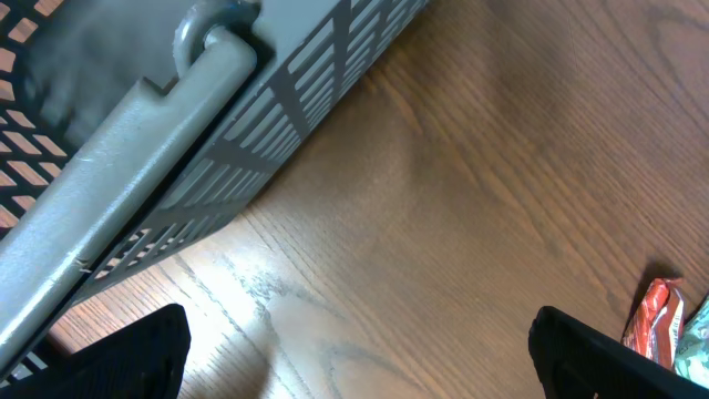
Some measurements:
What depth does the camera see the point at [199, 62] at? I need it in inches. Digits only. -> 4.0
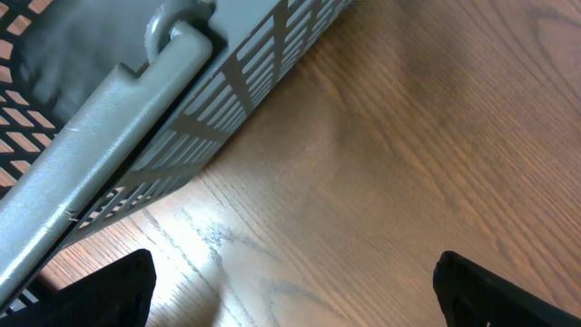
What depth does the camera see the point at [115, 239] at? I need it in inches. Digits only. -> 13.5
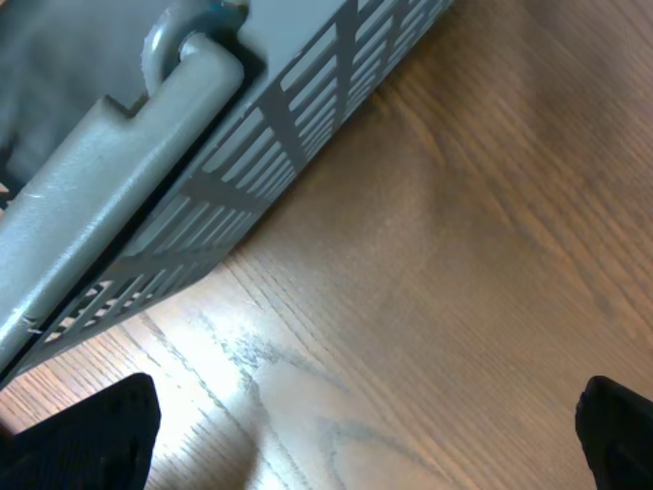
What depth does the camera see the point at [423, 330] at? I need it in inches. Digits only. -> 13.5
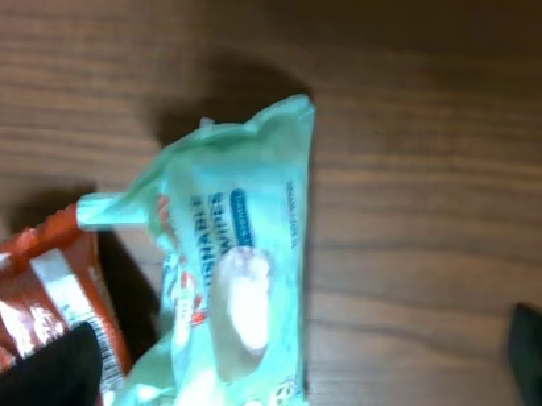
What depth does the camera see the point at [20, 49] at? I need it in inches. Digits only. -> 6.1
